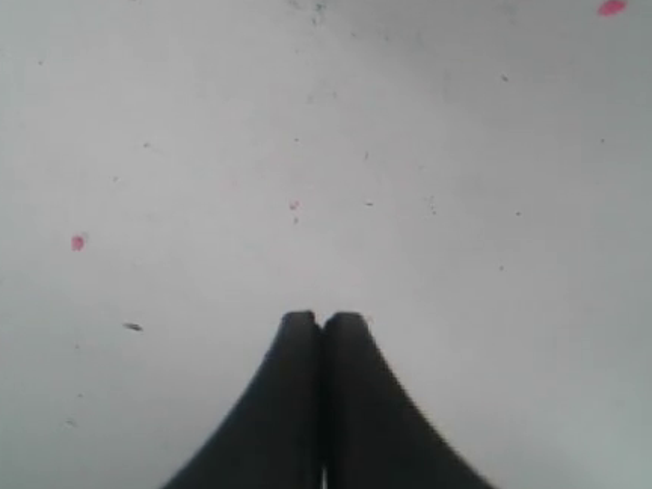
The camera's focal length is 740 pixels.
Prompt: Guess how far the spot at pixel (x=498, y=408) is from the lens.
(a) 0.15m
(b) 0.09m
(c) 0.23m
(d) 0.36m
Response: c

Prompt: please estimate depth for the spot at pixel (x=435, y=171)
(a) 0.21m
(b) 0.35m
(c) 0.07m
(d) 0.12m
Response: a

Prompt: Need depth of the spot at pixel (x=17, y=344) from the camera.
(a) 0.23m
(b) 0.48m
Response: a

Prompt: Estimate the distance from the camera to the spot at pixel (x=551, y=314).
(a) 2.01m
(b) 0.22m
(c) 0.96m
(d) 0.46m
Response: b

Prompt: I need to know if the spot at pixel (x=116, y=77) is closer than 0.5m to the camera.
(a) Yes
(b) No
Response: a

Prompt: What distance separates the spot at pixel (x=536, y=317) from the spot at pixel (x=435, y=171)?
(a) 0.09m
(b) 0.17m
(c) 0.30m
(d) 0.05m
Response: d

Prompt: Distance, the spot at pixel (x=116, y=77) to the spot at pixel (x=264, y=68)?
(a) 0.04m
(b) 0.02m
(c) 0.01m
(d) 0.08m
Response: a

